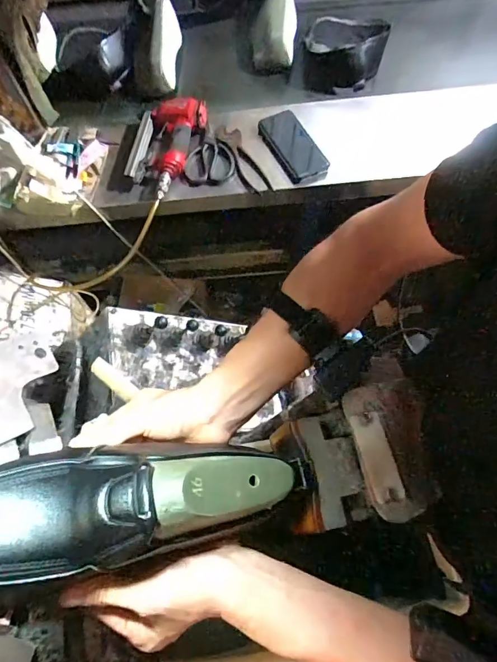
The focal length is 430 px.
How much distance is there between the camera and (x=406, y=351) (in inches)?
16.91

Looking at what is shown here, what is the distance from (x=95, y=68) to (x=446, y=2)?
2.738 ft

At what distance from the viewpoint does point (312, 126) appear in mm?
916

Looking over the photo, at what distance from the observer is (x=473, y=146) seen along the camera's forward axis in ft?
1.10

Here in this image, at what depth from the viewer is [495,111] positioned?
2.841 ft

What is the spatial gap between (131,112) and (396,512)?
3.386 feet

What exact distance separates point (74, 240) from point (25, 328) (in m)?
0.23

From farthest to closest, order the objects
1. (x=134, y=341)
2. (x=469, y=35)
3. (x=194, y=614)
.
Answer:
(x=469, y=35) → (x=134, y=341) → (x=194, y=614)

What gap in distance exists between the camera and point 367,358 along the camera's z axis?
44.1 cm

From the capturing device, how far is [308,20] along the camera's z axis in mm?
1083

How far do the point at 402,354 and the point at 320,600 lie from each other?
9.20 inches

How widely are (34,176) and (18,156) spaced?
58 millimetres

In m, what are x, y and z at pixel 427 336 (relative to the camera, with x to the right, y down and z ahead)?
(0.176, 0.006, 0.420)

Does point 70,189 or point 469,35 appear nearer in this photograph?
point 70,189

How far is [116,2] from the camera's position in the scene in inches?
44.49

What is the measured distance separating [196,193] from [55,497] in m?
0.70

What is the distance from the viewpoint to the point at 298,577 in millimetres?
359

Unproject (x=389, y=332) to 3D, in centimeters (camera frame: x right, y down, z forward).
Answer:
(14.2, 0.1, 43.1)

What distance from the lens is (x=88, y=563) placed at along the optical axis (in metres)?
0.30

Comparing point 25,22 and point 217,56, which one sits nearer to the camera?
point 25,22

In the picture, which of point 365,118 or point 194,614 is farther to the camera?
point 365,118

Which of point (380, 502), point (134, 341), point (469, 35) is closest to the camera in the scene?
point (380, 502)

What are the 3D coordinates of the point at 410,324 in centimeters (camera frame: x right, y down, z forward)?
(16.0, -0.6, 42.2)
